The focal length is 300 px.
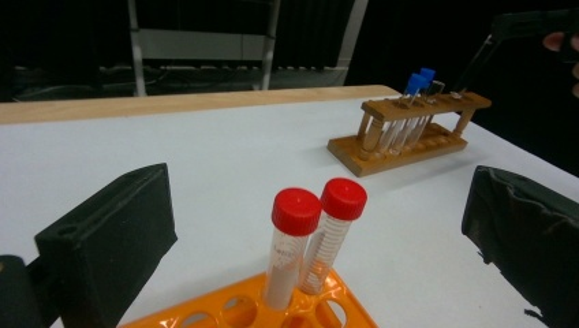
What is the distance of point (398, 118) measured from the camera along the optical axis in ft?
1.08

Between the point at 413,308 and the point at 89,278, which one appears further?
the point at 413,308

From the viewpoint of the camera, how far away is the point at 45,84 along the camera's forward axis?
161.1 centimetres

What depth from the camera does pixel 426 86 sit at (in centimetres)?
34.8

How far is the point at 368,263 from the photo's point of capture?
259mm

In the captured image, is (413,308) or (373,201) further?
(373,201)

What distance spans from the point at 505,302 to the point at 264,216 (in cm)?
22.3

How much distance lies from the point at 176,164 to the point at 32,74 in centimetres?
192.8

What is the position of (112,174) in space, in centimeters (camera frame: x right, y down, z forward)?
(-17.2, 1.0, 28.8)

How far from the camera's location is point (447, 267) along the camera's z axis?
0.892 ft

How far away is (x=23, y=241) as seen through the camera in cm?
21.5

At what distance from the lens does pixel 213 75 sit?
2131 mm

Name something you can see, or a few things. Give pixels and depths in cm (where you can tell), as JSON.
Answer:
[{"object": "wooden rack", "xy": [410, 126], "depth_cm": 37.9}, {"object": "orange rack", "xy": [273, 315]}]

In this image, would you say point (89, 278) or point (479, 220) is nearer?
point (89, 278)

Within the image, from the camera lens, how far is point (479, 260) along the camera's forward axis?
0.942ft

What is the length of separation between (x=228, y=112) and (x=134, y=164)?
167 millimetres

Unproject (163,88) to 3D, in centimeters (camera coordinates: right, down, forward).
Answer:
(-77.9, -47.3, 183.4)

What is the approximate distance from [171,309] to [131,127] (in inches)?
10.63
